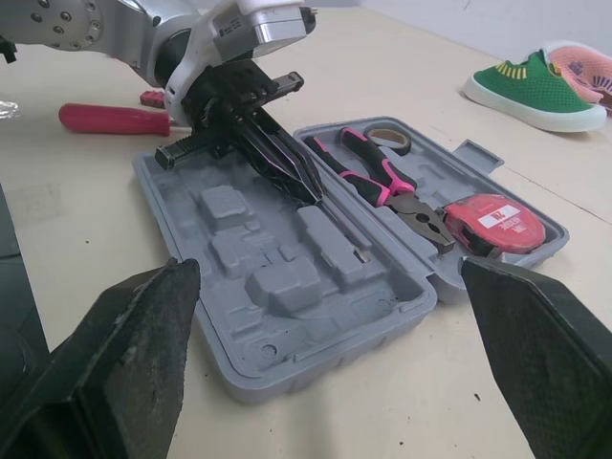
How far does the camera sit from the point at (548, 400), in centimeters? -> 6.7cm
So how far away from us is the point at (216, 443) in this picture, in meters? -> 0.153m
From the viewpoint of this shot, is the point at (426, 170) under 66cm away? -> Yes
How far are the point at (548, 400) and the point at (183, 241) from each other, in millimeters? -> 193mm
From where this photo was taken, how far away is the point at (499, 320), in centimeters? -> 8.2cm
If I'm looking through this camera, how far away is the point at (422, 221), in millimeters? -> 261mm
